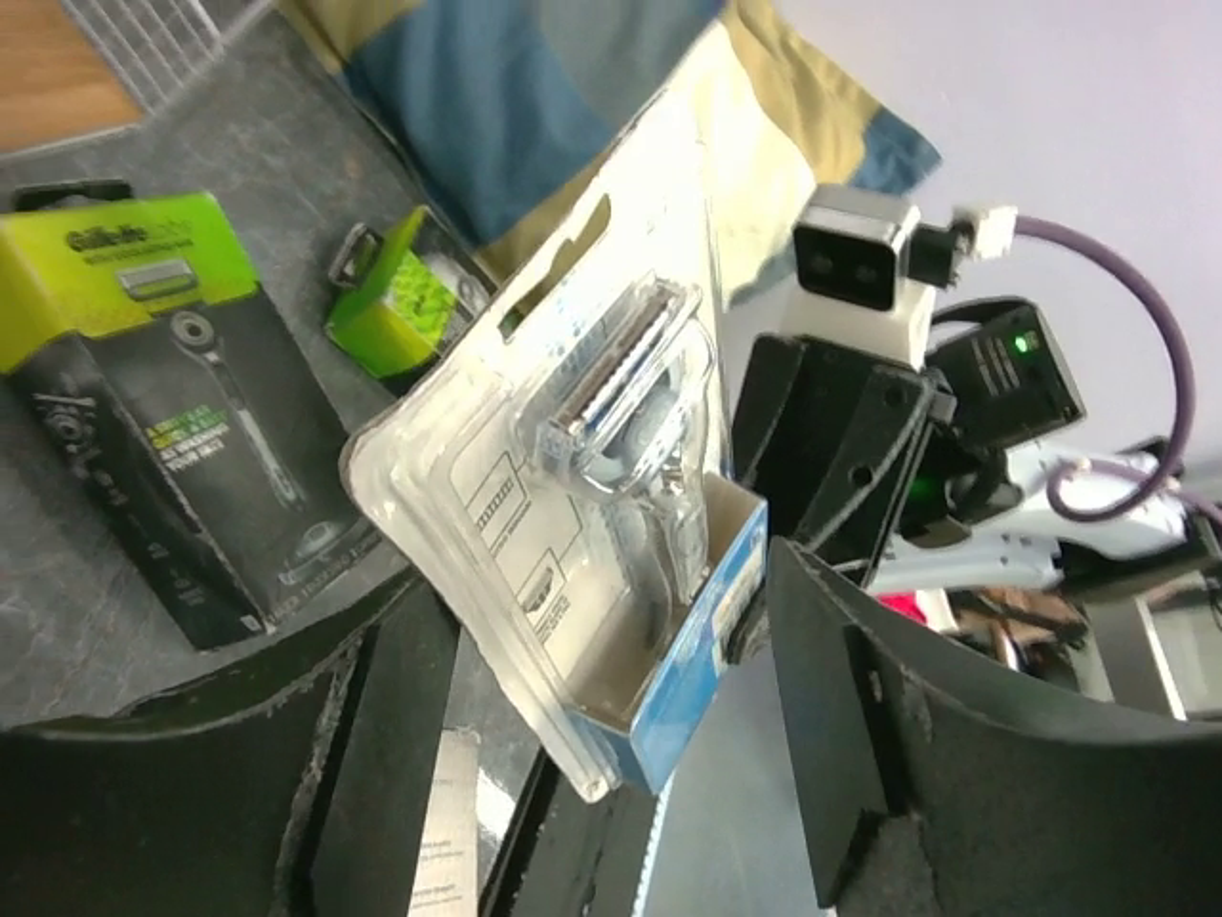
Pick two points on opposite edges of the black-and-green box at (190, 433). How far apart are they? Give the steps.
Actual size ≈ 18.0 cm
Endpoints: (65, 209), (291, 612)
Size in pixels = √((291 − 65)² + (612 − 209)²) = 462 px
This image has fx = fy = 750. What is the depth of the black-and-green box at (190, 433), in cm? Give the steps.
Distance = focal length × actual size / size in pixels = 750 × 18.0 / 462 = 29.2 cm
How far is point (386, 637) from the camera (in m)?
0.100
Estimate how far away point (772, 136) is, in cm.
62.2
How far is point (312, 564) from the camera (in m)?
0.334
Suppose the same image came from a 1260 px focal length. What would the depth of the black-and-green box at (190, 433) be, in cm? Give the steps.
Distance = focal length × actual size / size in pixels = 1260 × 18.0 / 462 = 49.1 cm
